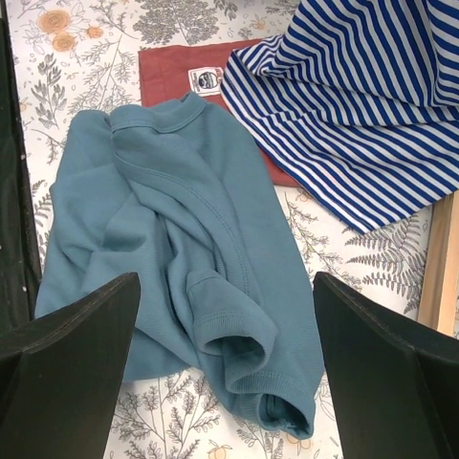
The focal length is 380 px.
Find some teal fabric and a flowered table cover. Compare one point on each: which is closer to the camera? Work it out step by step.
Teal fabric: pixel (163, 193), depth ≈ 33.8 cm
Flowered table cover: pixel (76, 47), depth ≈ 45.0 cm
Compare the depths: 33.8 < 45.0
Closer: teal fabric
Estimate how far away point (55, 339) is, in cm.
8.1
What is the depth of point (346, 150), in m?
0.36
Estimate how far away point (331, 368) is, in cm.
12.4
